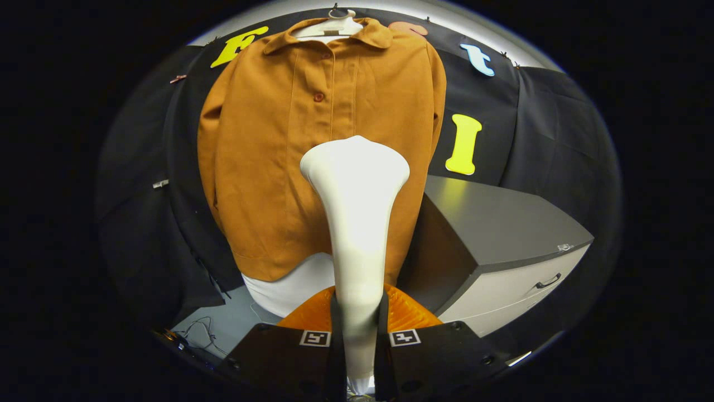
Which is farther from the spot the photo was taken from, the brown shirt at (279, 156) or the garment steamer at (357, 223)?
Farther: the brown shirt
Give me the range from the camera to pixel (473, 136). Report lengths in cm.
I'd say 65.6 cm.
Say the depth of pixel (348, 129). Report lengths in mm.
Roughly 237 mm.
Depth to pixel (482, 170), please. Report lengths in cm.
The camera is 74.5 cm from pixel (482, 170).
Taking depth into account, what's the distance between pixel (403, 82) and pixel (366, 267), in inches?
Close to 11.3 in.
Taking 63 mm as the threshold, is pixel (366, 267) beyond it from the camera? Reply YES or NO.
YES
